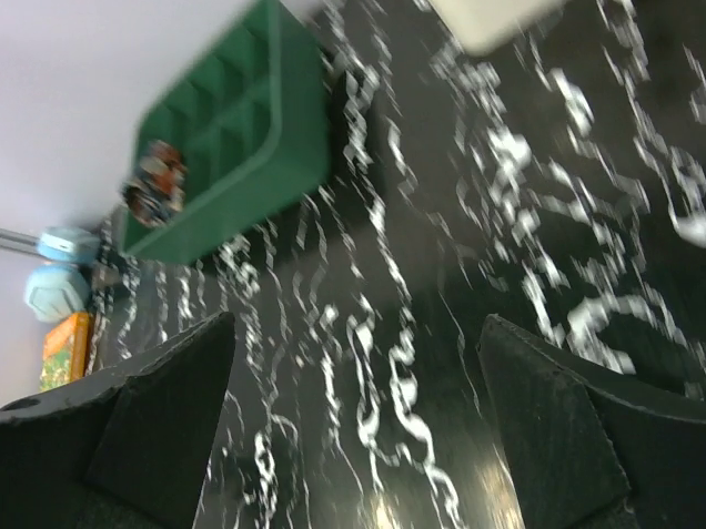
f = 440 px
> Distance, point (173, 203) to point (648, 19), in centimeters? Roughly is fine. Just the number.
47
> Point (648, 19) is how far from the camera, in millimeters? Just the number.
287
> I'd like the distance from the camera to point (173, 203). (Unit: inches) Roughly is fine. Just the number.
20
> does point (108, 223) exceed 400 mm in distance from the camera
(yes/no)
Yes.
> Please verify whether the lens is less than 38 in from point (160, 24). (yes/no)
Yes.
